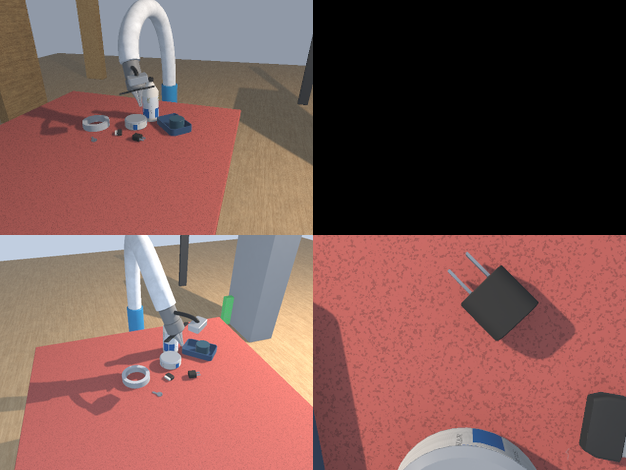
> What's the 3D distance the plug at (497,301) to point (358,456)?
12.1 cm.
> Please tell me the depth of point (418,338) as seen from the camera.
20.2 cm.
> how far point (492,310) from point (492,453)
6.8 cm.
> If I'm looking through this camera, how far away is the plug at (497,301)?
17.9 cm.
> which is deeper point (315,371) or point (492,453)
Point (315,371).
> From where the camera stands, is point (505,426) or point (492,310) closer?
Point (492,310).
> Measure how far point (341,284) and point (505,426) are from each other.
12.3 cm.
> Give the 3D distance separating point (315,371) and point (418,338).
6.4 cm.
